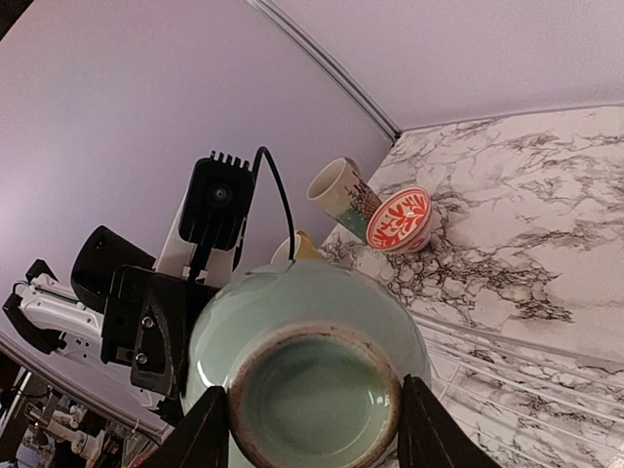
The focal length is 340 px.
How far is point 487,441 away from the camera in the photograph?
23.4cm

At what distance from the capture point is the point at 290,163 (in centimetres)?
77.1

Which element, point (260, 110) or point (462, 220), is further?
point (260, 110)

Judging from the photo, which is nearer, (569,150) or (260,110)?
(569,150)

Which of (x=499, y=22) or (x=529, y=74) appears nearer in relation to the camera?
(x=499, y=22)

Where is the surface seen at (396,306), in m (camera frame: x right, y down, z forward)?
(0.032, 0.026, 0.114)

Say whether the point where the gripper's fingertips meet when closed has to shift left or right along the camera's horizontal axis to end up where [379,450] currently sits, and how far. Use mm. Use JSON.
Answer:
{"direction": "right", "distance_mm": 22}

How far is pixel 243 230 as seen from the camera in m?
0.20

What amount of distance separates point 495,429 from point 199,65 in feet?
2.64

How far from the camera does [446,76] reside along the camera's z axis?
0.56 meters

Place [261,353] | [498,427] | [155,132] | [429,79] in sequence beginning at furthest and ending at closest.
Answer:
1. [155,132]
2. [429,79]
3. [498,427]
4. [261,353]

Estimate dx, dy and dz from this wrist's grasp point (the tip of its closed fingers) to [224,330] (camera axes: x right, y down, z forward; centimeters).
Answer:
(-2.7, -2.0, 1.0)

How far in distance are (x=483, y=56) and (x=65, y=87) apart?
817mm

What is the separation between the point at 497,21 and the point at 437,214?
321 mm

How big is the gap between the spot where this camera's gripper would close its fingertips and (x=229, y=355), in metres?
0.03

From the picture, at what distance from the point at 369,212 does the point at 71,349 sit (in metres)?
0.53

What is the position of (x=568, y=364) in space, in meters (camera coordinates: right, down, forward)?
(0.235, 0.118, 0.219)

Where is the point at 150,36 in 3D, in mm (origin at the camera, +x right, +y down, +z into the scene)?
(-341, -433, 606)

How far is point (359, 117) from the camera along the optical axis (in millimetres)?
826

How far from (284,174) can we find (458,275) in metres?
0.48

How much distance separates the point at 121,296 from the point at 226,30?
2.334 ft

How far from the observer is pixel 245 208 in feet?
0.63

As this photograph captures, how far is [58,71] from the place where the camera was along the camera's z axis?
1.759ft

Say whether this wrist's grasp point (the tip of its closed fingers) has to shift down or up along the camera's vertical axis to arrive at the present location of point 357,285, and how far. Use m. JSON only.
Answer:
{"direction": "up", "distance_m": 0.034}

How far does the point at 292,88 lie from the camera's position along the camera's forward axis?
2.457 feet

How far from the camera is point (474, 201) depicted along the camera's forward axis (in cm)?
45.0

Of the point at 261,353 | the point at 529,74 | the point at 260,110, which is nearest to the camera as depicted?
the point at 261,353
